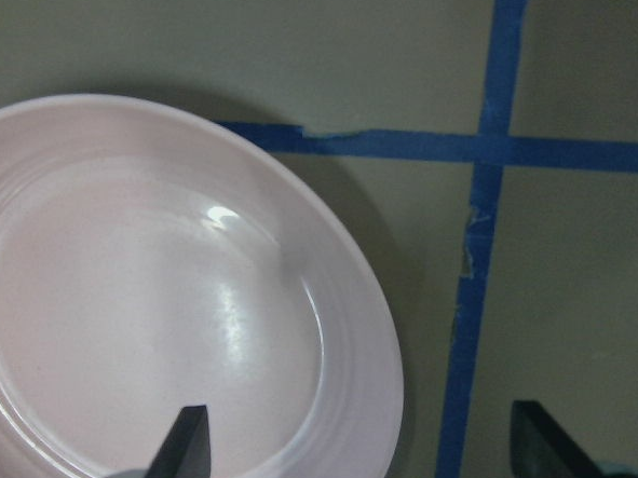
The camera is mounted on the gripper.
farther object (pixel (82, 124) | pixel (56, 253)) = pixel (56, 253)
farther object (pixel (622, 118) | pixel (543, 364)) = pixel (543, 364)
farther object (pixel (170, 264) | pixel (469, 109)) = pixel (170, 264)
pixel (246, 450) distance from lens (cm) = 21
